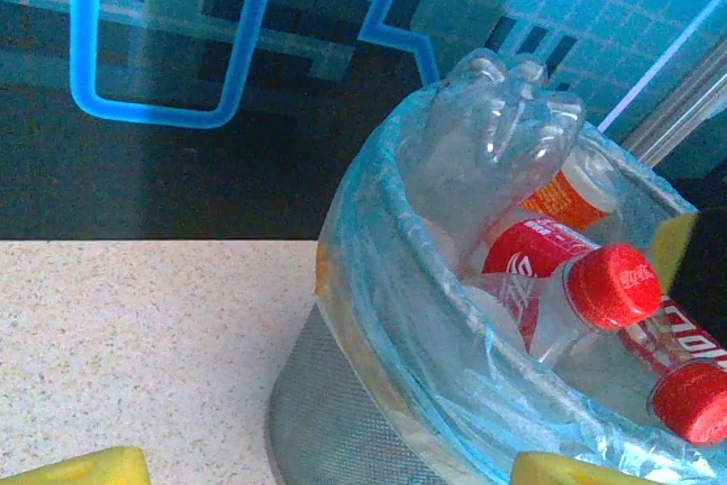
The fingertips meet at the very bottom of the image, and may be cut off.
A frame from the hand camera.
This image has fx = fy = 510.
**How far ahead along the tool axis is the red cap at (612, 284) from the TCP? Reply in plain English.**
It's 9.6 centimeters.

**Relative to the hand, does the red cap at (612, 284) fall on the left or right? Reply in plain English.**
Right for the red cap at (612, 284).

